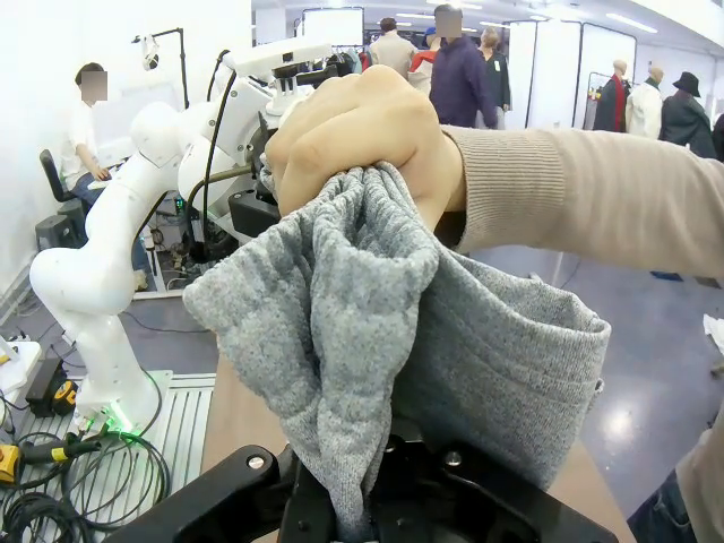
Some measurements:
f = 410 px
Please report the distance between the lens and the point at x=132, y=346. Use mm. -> ~2082 mm
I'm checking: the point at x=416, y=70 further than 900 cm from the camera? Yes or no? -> No
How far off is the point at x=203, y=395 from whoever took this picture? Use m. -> ~0.859 m
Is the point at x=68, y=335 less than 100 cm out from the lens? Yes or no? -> Yes
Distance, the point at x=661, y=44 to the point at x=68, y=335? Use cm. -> ~649.9 cm
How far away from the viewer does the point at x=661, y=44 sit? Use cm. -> ~379.0 cm
